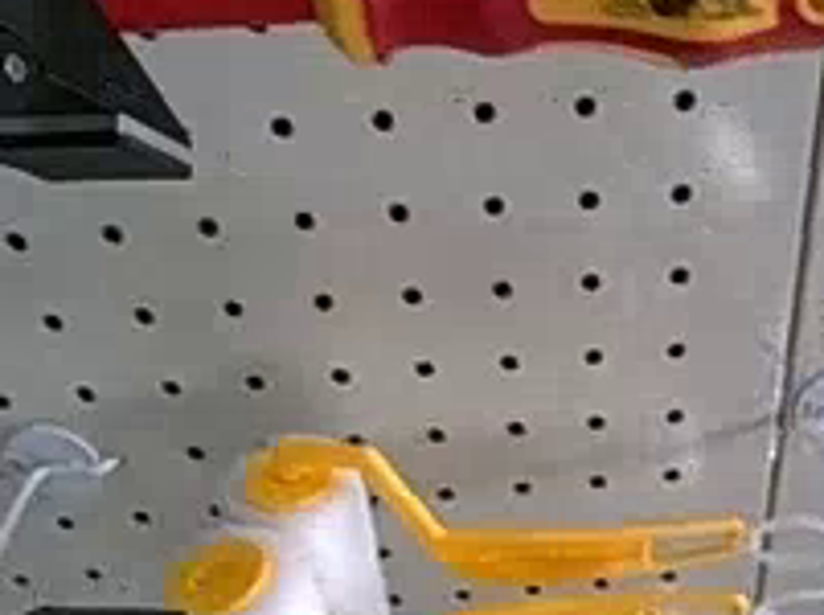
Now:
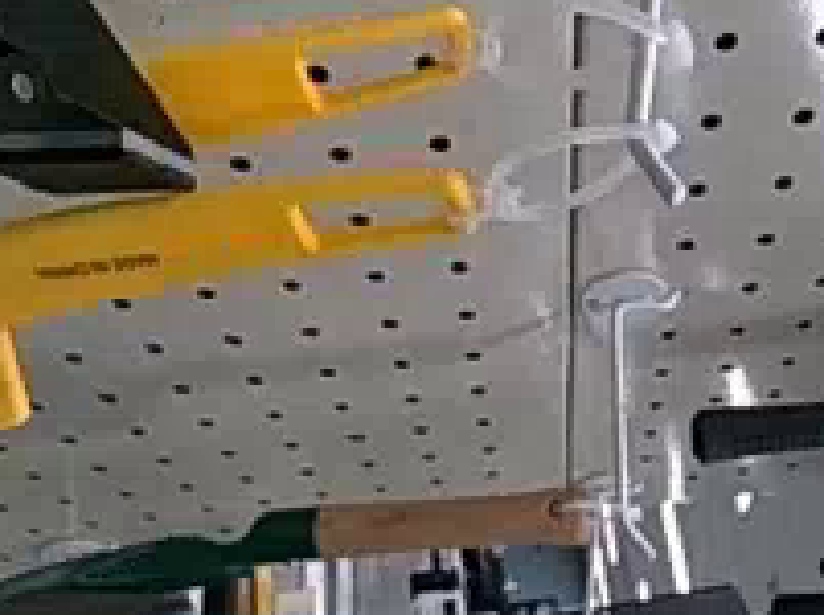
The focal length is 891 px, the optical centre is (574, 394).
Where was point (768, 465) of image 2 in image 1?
out of view
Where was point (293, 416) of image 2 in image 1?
out of view
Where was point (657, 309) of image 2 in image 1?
out of view
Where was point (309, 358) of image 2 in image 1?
out of view
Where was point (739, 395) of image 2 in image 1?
out of view
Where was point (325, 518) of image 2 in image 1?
out of view
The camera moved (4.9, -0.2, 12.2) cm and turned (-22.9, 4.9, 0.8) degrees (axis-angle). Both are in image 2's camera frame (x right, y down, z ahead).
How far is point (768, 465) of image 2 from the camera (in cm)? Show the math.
Same point in image 1: out of view, so can't triangulate
Depth ≈ 50.7 cm
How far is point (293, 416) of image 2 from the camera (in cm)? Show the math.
Same point in image 1: out of view, so can't triangulate
Depth ≈ 38.9 cm
